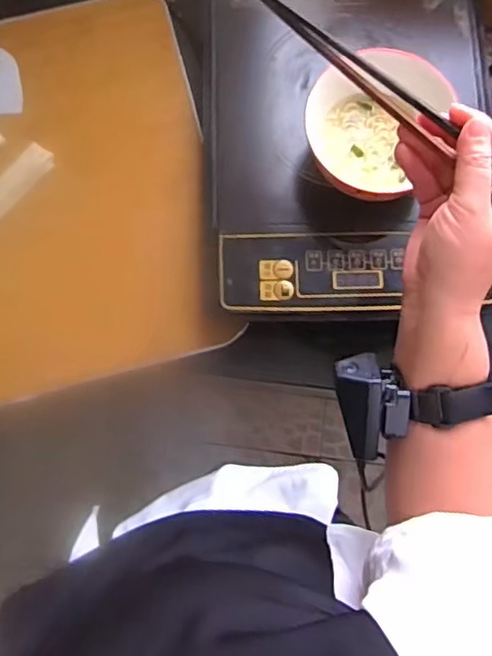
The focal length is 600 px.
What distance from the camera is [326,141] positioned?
21.04 inches

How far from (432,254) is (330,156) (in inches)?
8.15

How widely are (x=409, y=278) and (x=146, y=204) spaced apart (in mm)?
305

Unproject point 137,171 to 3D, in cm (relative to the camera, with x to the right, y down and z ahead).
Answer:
(-10.8, -15.7, 59.5)

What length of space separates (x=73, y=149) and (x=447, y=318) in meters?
0.420

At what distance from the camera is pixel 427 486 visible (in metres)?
0.401

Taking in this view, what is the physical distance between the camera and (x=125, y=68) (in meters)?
0.606

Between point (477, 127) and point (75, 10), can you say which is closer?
point (477, 127)

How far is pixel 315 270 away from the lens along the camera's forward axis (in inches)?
21.06

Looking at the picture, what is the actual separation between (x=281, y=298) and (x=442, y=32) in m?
0.315

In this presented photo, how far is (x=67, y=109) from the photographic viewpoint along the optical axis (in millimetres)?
609

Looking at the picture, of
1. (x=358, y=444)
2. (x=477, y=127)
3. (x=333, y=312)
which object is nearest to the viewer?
(x=477, y=127)

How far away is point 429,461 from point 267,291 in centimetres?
20.9

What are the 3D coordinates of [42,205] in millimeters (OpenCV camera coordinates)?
(-207, -126, 610)

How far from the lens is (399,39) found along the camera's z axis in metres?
0.577

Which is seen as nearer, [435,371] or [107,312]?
[435,371]

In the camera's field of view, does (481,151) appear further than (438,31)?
No

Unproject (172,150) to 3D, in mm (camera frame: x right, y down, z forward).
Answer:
(-72, -177, 587)

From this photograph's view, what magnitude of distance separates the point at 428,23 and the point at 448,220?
33.2cm

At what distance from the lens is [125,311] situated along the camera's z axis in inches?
23.92

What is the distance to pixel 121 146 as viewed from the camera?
0.599 meters

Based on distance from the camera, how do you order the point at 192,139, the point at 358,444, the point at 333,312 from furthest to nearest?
the point at 192,139
the point at 333,312
the point at 358,444

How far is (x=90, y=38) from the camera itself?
0.616 m
